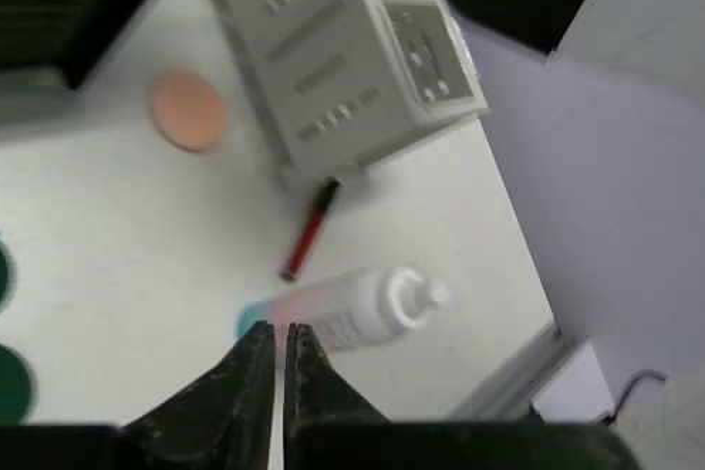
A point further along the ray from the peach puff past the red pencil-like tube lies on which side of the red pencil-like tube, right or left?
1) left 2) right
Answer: 2) right
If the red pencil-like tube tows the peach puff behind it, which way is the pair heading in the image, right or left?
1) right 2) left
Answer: 1) right
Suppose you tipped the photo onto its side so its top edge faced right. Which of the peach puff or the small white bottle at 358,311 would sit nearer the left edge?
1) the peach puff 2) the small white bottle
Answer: 2) the small white bottle
